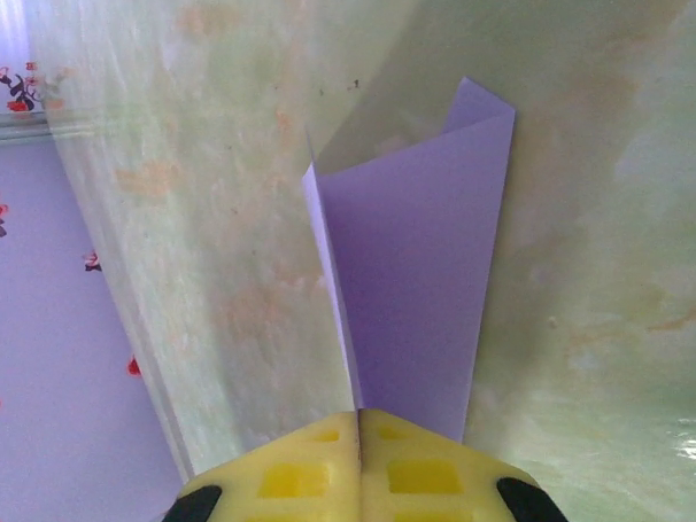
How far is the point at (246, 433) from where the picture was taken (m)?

0.297m

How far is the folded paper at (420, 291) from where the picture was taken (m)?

0.121m

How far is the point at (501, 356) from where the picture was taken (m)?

0.111m

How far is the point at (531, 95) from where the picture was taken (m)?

0.086m

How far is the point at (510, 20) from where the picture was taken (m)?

0.085m

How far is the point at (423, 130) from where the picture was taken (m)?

0.110m

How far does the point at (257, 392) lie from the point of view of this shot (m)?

0.259m

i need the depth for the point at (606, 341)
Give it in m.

0.089m

